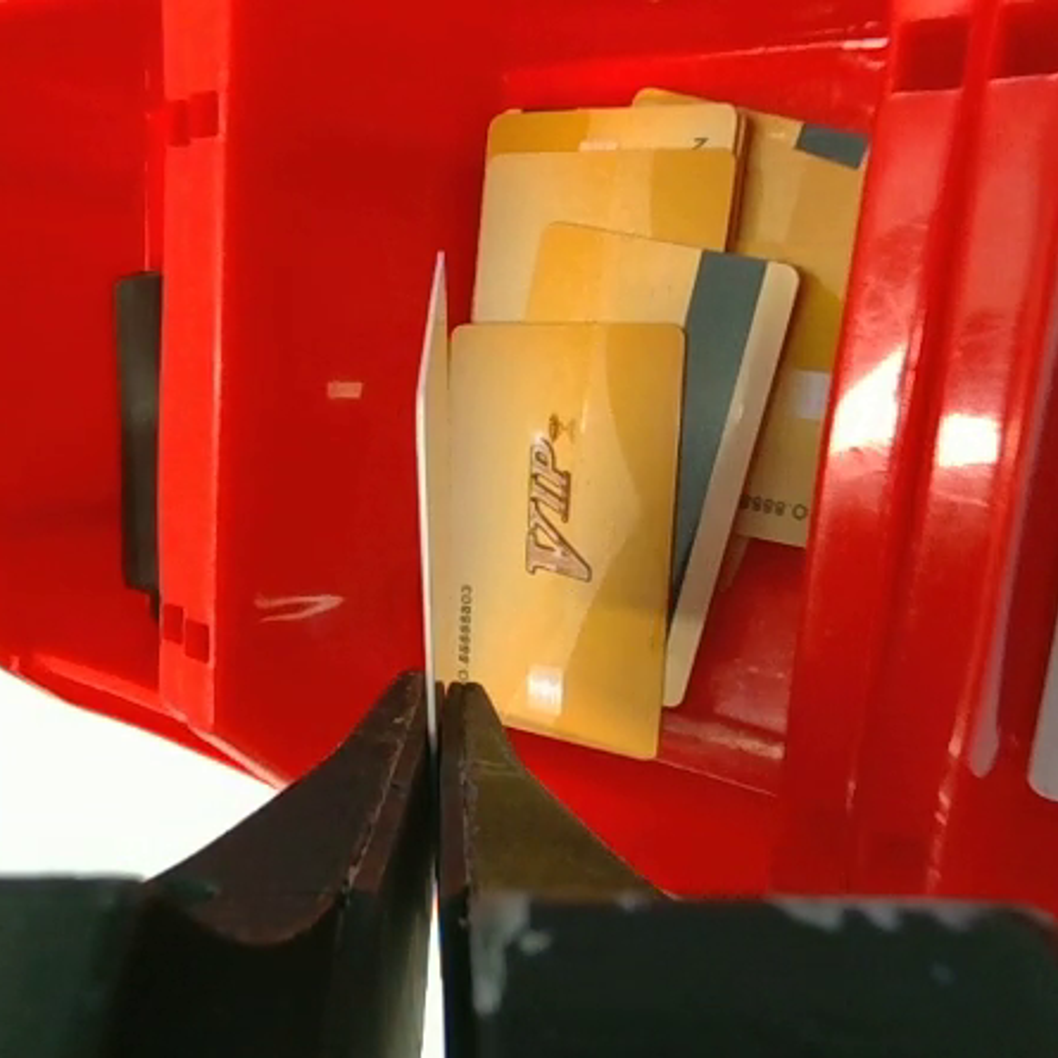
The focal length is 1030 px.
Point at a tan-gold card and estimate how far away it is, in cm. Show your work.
Position in the image: (562, 391)
Opposite edges: (538, 731), (564, 326)
Size in the image = √((564 - 538)² + (731 - 326)²) = 406 px
True size ≈ 8.4 cm
Distance from the camera = focal length × true size / size in the image = 1030 × 8.4 / 406 = 21.3 cm
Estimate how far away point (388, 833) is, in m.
0.089
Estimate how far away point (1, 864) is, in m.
0.405
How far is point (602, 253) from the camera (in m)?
0.198
